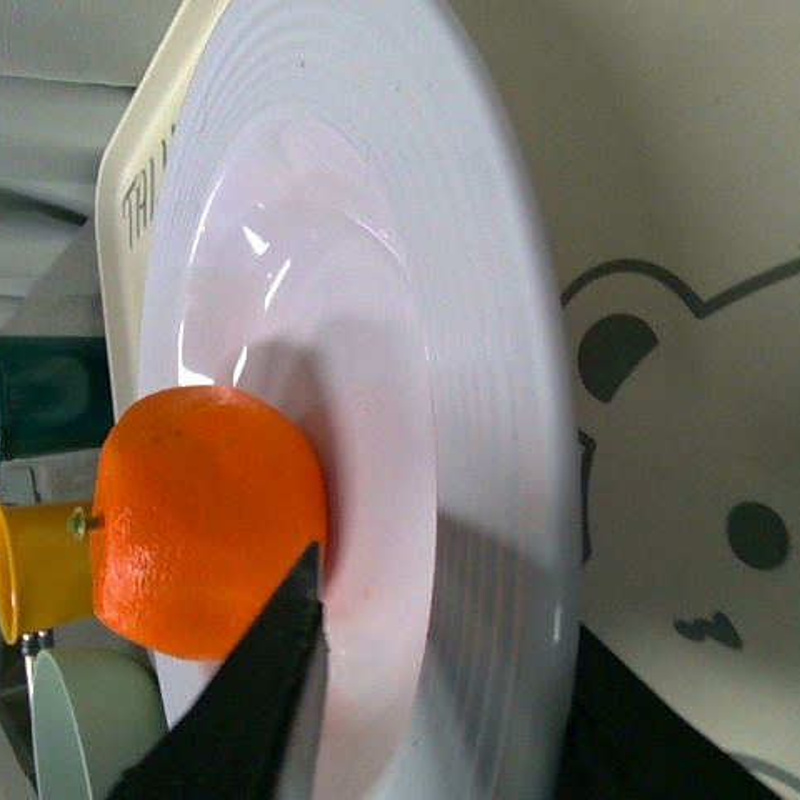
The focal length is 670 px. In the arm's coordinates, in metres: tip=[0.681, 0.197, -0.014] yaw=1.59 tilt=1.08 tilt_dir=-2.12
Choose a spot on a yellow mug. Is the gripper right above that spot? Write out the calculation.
Yellow mug: at (40, 565)
Going straight down, the gripper lands at: (584, 526)
Gap right in the image ≈ -0.290 m
Gap up in the image ≈ -0.068 m
Image right, in the arm's axes = (cos(yaw), sin(yaw)) = (cos(1.59), sin(1.59)) = (-0.019, 1.000)
Image up, in the arm's axes = (-sin(yaw), cos(yaw)) = (-1.000, -0.019)
Move = gap right × image right + gap up × image up = -0.290 × (-0.019, 1.000) + (-0.068) × (-1.000, -0.019) = (0.074, -0.289) m
Goal = tip + move = (0.681, 0.197) + (0.074, -0.289) = (0.755, -0.092) m
Distance to move = √(0.074² + (-0.289)²) = 0.298 m
Lined up (within 0.02 m)? 0.298 ≥ 0.02, so no
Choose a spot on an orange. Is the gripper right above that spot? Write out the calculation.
Orange: at (210, 504)
Going straight down, the gripper lands at: (584, 526)
Gap right in the image ≈ -0.070 m
Gap up in the image ≈ -0.003 m
Image right, in the arm's axes = (cos(yaw), sin(yaw)) = (cos(1.59), sin(1.59)) = (-0.019, 1.000)
Image up, in the arm's axes = (-sin(yaw), cos(yaw)) = (-1.000, -0.019)
Move = gap right × image right + gap up × image up = -0.070 × (-0.019, 1.000) + (-0.003) × (-1.000, -0.019) = (0.004, -0.070) m
Goal = tip + move = (0.681, 0.197) + (0.004, -0.070) = (0.685, 0.127) m
Distance to move = √(0.004² + (-0.070)²) = 0.070 m
Lined up (within 0.02 m)? 0.070 ≥ 0.02, so no
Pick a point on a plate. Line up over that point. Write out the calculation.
Plate: at (352, 270)
Going straight down, the gripper lands at: (584, 526)
Gap right in the image ≈ -0.058 m
Gap up in the image ≈ 0.055 m
Image right, in the arm's axes = (cos(yaw), sin(yaw)) = (cos(1.59), sin(1.59)) = (-0.019, 1.000)
Image up, in the arm's axes = (-sin(yaw), cos(yaw)) = (-1.000, -0.019)
Move = gap right × image right + gap up × image up = -0.058 × (-0.019, 1.000) + 0.055 × (-1.000, -0.019) = (-0.054, -0.059) m
Goal = tip + move = (0.681, 0.197) + (-0.054, -0.059) = (0.627, 0.138) m
Distance to move = √((-0.054)² + (-0.059)²) = 0.080 m
Already lined up (within 0.02 m)? 0.080 ≥ 0.02, so no
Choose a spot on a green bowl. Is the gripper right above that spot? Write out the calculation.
Green bowl: at (95, 699)
Going straight down, the gripper lands at: (584, 526)
Gap right in the image ≈ -0.217 m
Gap up in the image ≈ -0.113 m
Image right, in the arm's axes = (cos(yaw), sin(yaw)) = (cos(1.59), sin(1.59)) = (-0.019, 1.000)
Image up, in the arm's axes = (-sin(yaw), cos(yaw)) = (-1.000, -0.019)
Move = gap right × image right + gap up × image up = -0.217 × (-0.019, 1.000) + (-0.113) × (-1.000, -0.019) = (0.117, -0.215) m
Goal = tip + move = (0.681, 0.197) + (0.117, -0.215) = (0.798, -0.018) m
Distance to move = √(0.117² + (-0.215)²) = 0.245 m
Lined up (within 0.02 m)? 0.245 ≥ 0.02, so no
